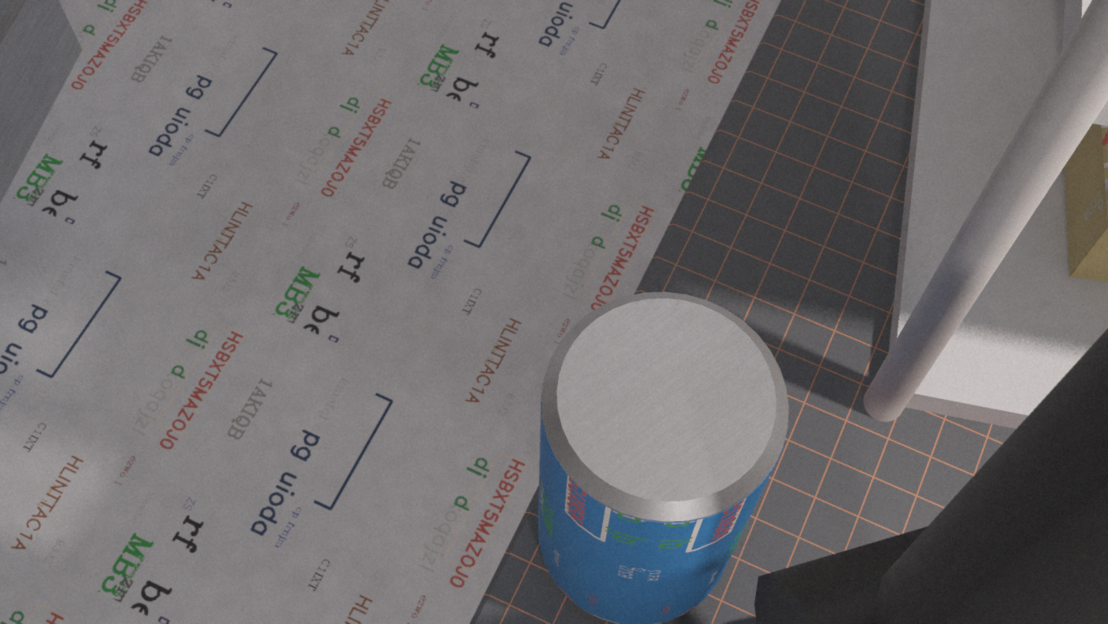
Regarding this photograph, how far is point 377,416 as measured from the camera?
1218 millimetres

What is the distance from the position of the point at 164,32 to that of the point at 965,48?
1.044 m

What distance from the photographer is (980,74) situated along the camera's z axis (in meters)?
0.540

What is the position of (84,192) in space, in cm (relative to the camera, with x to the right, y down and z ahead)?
(-45.5, -11.5, 131.5)

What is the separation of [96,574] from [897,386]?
2.877 ft

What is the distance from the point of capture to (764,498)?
47.4cm

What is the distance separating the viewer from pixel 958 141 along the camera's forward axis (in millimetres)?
526

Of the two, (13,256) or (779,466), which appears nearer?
(779,466)

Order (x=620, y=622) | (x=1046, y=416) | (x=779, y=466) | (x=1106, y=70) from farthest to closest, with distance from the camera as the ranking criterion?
(x=779, y=466)
(x=620, y=622)
(x=1106, y=70)
(x=1046, y=416)

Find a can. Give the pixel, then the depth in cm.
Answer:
(654, 453), 35.1 cm

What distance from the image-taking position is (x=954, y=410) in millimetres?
484

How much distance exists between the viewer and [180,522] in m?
1.172

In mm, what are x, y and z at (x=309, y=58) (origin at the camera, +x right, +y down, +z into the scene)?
(-251, -260, 1390)

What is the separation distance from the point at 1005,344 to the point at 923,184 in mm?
70

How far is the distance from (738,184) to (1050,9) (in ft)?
0.500

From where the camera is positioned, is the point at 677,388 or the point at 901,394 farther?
the point at 901,394

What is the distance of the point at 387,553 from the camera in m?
1.163

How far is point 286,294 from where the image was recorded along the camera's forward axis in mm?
1271
